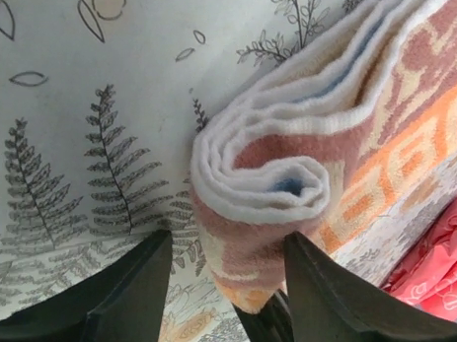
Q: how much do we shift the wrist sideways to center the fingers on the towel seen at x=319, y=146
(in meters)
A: right: 0.030
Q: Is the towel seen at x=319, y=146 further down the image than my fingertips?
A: no
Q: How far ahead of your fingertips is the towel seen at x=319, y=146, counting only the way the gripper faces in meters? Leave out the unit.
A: 0.016
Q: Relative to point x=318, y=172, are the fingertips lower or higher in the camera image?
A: lower
